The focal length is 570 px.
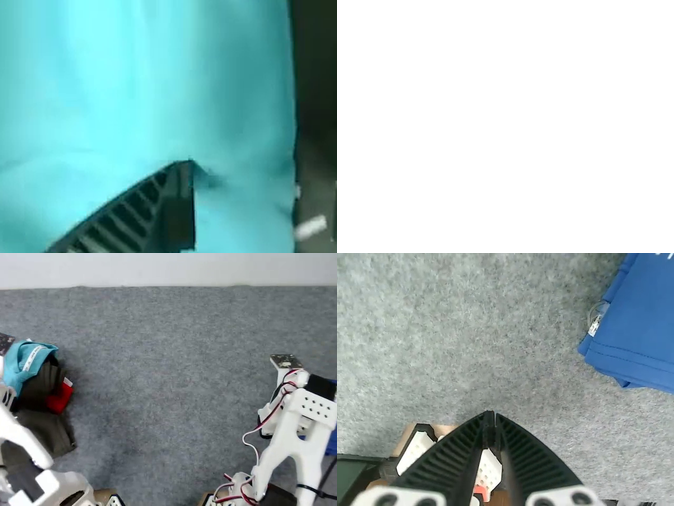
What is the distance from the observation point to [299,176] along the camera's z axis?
13.0 centimetres

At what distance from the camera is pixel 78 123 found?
148 millimetres

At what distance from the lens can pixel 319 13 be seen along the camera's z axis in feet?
0.423

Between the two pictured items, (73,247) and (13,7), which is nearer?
(73,247)

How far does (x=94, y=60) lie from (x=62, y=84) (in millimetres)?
12

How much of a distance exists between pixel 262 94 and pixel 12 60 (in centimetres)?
6.7

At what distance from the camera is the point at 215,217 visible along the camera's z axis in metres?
0.135

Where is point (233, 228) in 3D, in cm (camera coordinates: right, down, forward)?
(1.5, 2.4, 13.5)

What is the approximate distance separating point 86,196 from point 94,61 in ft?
0.117

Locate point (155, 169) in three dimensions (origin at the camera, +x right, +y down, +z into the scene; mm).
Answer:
(-3, 10, 134)

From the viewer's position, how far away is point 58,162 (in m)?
0.153

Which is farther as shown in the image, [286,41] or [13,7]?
[13,7]

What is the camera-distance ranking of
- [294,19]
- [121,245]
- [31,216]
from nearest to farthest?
[121,245]
[294,19]
[31,216]

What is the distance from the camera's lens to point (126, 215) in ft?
0.369

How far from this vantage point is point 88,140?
0.148m

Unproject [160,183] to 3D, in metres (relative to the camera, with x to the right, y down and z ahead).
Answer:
(-0.002, 0.012, 0.125)

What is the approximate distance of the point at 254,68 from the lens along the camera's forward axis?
11.9 cm

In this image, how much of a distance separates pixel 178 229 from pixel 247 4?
0.157 ft

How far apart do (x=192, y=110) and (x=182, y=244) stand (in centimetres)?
2.8

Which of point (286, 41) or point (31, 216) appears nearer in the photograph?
point (286, 41)

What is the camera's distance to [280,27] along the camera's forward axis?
0.117 meters

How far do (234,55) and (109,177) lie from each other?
0.048 m

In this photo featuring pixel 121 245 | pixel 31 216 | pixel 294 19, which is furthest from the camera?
pixel 31 216
